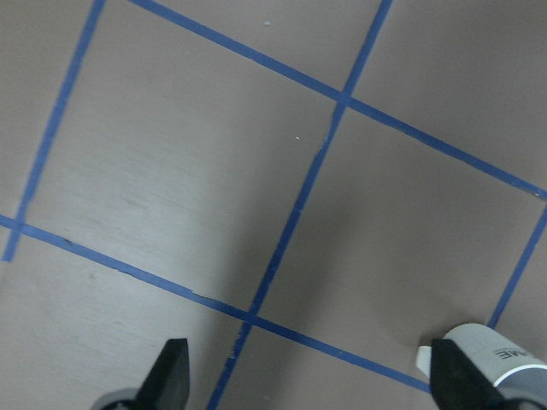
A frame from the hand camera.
> For point [159, 314] and point [467, 373], whose distance to the camera is larger?
point [159, 314]
> Camera distance of point [239, 267]? I need it in mm. A rough figure will do. Leave out the unit.
412
> is point [189, 190] closer than 700 millimeters to the camera
Answer yes or no.
yes
> Tell me how far into the scene point [194, 36] sits, measured from the camera. I need it in mm. A rough figure will do. Leave out the unit.
388
> How far off is point [230, 14] from point [189, 190]? I need it in mm. A rough figure will do. Leave out the unit.
178
